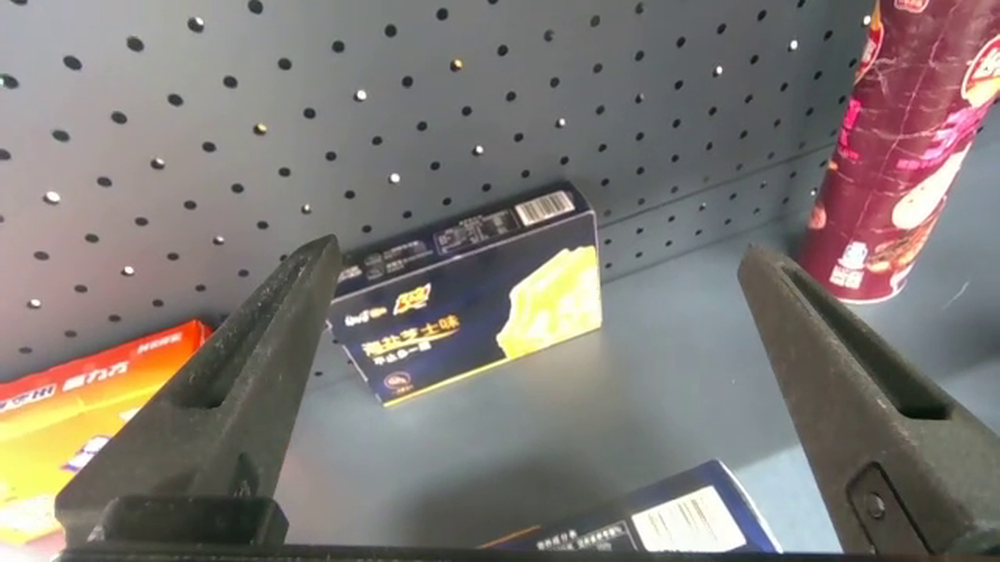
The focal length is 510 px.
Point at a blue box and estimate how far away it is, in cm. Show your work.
Position in the image: (471, 291)
Endpoints: (339, 340), (596, 247)
Span in the image = sqrt((596 - 339)^2 + (340 - 247)^2) = 273 px
True span ≈ 16.8 cm
Distance = focal length * true span / span in the image = 510 * 16.8 / 273 = 31.4 cm
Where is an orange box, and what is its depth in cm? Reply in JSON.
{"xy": [67, 406], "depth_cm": 27.6}
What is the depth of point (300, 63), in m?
0.252
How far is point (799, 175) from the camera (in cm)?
39.6
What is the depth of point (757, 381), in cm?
34.1
